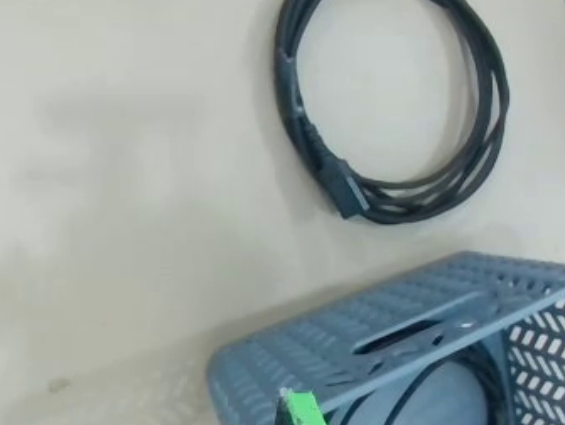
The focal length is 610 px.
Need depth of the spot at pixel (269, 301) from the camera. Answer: Looks like 34.8 centimetres.
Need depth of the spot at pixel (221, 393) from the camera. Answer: Looks like 30.5 centimetres.
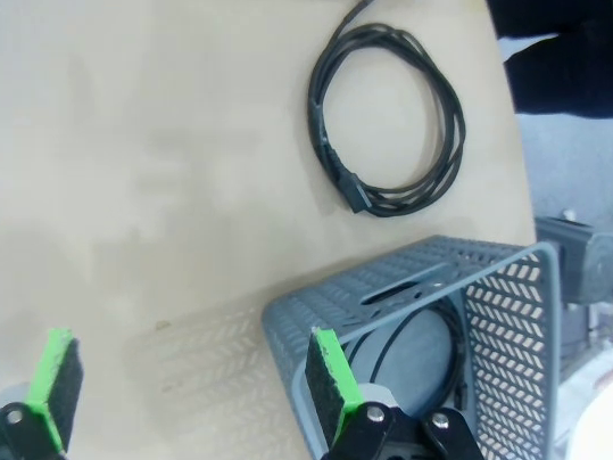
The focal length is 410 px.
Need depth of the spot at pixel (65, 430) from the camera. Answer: Looks like 9.4 centimetres.
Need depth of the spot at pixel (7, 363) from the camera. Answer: Looks like 27.9 centimetres.
